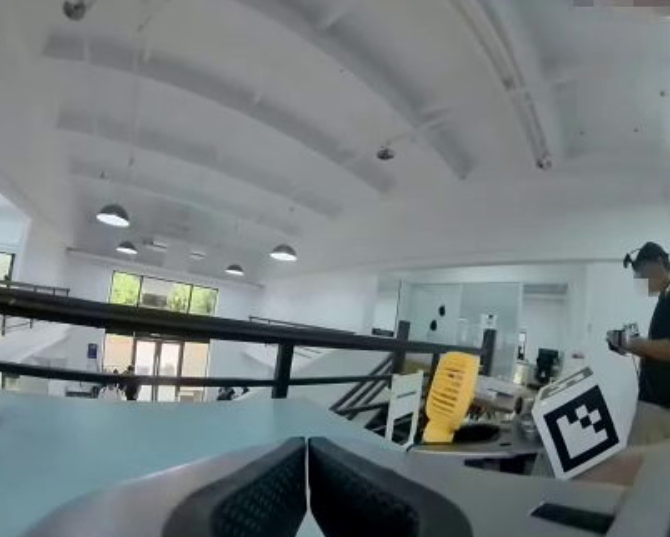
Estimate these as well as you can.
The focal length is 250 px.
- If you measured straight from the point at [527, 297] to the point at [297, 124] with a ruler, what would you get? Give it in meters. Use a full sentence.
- The 3D distance between the point at [527, 297] and the point at [297, 124] comes to 5.70 m.
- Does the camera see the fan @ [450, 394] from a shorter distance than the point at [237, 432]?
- Yes.
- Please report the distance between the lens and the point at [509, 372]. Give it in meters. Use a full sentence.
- The point at [509, 372] has a depth from the camera of 4.17 m.
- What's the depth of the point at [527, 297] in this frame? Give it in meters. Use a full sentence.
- In camera coordinates, the point at [527, 297] has a depth of 5.04 m.
